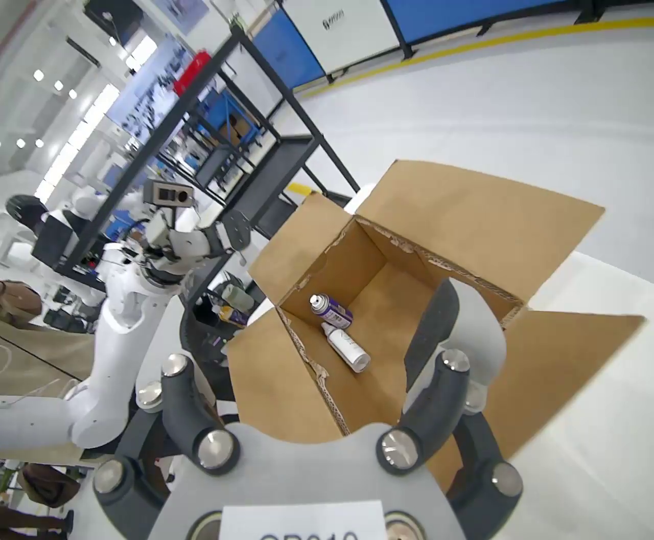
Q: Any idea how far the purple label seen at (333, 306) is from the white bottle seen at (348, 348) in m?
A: They're about 0.081 meters apart.
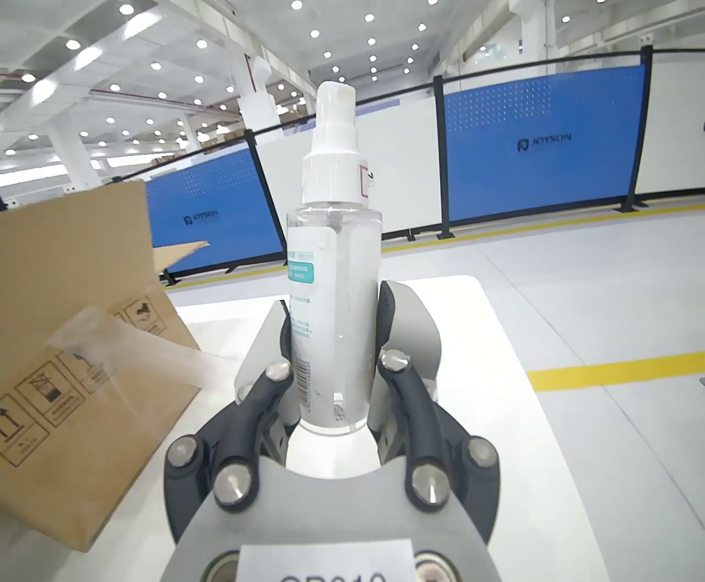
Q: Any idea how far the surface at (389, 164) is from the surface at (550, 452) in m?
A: They're about 2.298 meters apart.
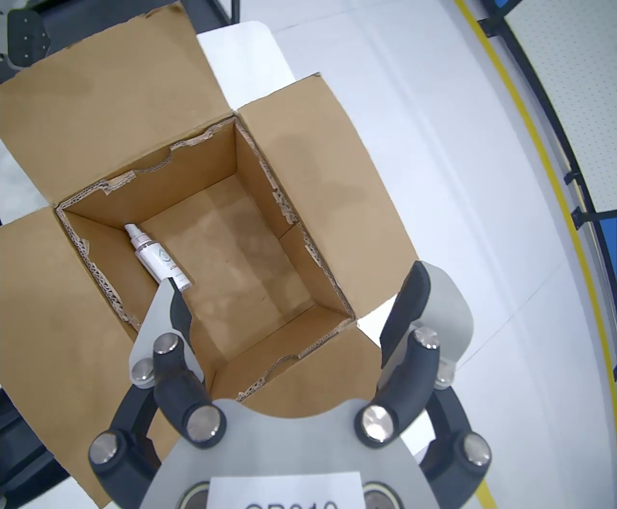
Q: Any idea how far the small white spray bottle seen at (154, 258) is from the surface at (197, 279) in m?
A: They're about 0.079 meters apart.
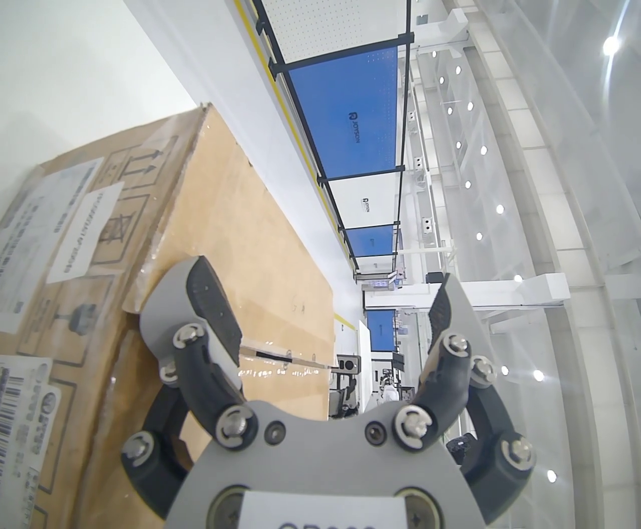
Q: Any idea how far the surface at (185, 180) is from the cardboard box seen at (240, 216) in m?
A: They're about 0.045 meters apart.
